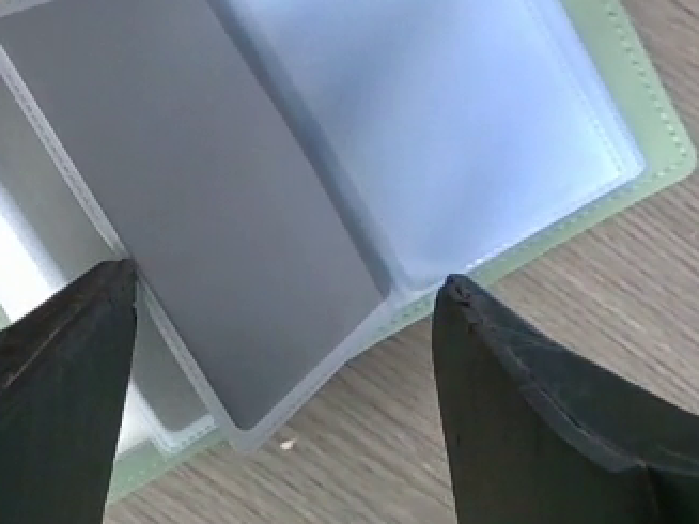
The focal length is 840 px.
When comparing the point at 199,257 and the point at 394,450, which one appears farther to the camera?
the point at 394,450

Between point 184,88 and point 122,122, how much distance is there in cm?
1.8

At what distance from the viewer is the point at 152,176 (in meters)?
0.152

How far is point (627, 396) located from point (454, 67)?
0.107 m

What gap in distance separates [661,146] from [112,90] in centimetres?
12.0

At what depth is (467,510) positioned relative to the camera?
0.403 ft

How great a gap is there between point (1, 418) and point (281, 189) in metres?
0.100

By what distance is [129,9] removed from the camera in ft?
0.524

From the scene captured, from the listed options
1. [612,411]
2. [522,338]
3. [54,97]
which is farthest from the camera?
[54,97]

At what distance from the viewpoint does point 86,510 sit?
11.7 centimetres

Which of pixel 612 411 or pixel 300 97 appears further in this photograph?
pixel 300 97

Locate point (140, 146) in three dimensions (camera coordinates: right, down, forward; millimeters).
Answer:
(-39, -21, 152)

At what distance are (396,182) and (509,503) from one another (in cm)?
9.8

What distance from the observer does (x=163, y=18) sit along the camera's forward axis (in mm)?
165

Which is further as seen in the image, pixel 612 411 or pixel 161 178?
pixel 161 178

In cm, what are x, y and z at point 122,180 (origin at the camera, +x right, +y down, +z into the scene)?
(-4.1, -1.5, 14.8)

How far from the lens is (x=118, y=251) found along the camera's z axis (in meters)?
0.146

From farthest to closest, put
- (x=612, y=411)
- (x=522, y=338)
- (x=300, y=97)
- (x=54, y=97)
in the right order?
(x=300, y=97) > (x=54, y=97) > (x=522, y=338) > (x=612, y=411)

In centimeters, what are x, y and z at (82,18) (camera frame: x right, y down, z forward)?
(-5.0, -4.6, 15.1)

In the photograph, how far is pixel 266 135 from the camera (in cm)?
17.5

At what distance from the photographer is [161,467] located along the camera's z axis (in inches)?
7.79

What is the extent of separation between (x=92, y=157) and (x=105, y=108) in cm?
1.1

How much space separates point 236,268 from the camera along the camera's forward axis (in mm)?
160
